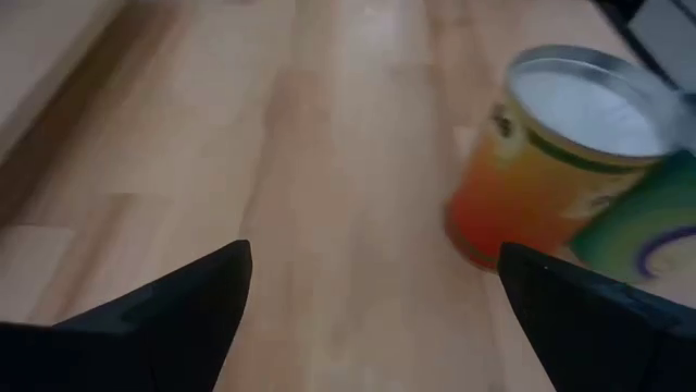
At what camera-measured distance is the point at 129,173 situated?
0.220 meters

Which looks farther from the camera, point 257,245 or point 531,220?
point 257,245

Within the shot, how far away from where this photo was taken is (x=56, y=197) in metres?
0.206

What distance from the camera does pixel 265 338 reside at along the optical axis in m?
0.168

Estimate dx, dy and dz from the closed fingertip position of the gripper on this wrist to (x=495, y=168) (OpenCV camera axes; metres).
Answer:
(0.053, -0.033, 0.043)

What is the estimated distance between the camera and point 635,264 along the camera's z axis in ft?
0.592

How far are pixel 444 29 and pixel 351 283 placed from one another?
0.906 ft

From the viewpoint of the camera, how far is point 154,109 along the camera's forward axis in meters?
0.254

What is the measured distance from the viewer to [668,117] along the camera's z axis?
0.136 meters

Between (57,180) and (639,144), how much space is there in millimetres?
298

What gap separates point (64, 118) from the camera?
0.245 metres

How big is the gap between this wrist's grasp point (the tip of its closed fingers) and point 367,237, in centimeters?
9.3

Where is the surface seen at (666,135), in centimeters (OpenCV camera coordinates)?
(11.9, -2.4, 13.1)

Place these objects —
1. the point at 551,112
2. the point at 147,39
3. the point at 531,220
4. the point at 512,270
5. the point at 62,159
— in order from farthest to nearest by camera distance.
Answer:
the point at 147,39 > the point at 62,159 > the point at 531,220 > the point at 551,112 > the point at 512,270

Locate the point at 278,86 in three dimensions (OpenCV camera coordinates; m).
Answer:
(-0.056, -0.089, 0.277)

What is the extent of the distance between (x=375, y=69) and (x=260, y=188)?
15.2cm

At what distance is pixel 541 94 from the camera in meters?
0.137

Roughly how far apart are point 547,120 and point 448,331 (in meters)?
0.108

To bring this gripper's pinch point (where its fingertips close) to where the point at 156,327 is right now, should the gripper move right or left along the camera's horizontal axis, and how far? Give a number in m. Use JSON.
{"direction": "left", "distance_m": 0.044}

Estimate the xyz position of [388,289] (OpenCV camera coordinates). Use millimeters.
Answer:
(20, 47, 186)

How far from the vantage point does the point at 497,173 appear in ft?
0.503

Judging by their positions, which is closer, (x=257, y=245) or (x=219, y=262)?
(x=219, y=262)

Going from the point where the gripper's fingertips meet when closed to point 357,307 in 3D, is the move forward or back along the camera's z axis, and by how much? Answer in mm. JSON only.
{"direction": "forward", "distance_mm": 70}

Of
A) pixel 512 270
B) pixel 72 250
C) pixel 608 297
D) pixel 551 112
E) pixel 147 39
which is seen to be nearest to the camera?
pixel 608 297

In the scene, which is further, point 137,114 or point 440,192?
point 137,114

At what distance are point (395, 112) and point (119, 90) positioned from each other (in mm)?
210
